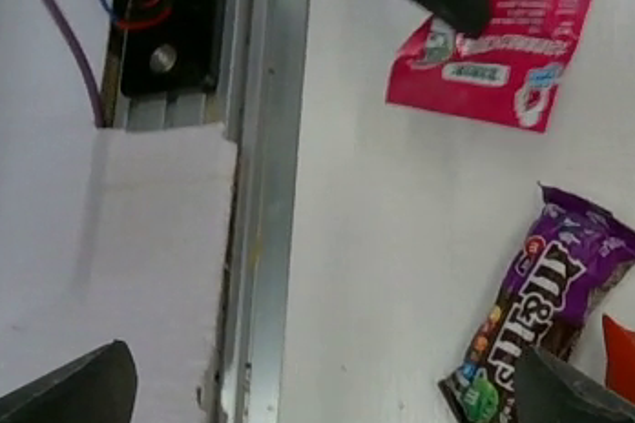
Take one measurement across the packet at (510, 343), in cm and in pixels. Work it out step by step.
Physical size ≈ 11.8 cm
Endpoints: (458, 421), (601, 210)
Apparent size = √((601 − 458)² + (421 − 210)²) = 255 px
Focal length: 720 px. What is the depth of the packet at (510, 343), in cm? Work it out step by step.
Distance = focal length × physical size / apparent size = 720 × 11.8 / 255 = 33.3 cm
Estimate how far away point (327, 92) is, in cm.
42.2
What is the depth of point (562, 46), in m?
0.253
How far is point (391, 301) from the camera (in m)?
0.379
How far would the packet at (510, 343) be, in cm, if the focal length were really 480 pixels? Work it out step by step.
Distance = focal length × physical size / apparent size = 480 × 11.8 / 255 = 22.2 cm
